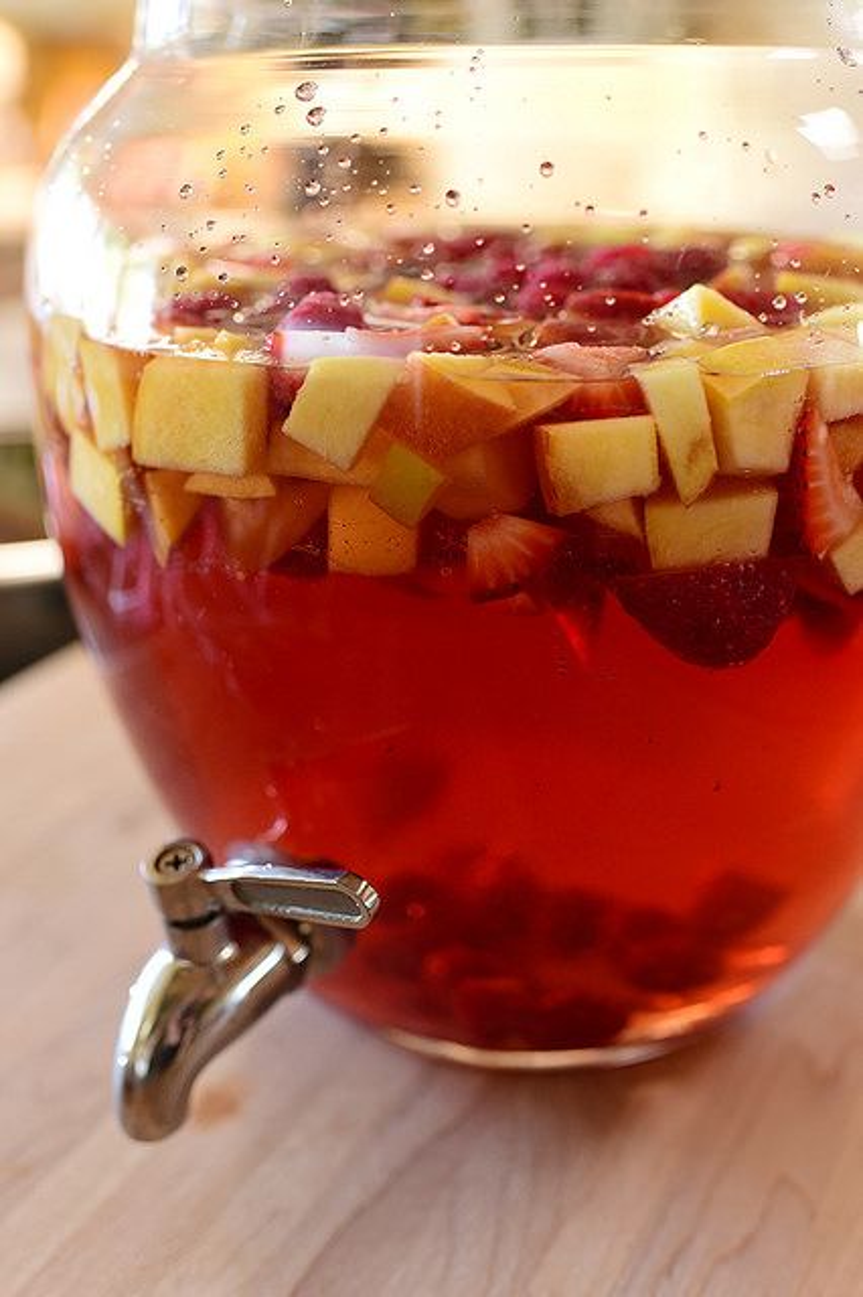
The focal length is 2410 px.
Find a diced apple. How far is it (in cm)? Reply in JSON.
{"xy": [681, 424], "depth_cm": 36.7}
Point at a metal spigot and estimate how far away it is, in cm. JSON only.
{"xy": [223, 965], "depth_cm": 40.8}
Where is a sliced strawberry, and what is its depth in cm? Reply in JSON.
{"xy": [712, 608], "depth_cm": 37.8}
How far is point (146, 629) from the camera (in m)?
0.42
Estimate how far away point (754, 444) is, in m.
0.37
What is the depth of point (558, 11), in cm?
39.9
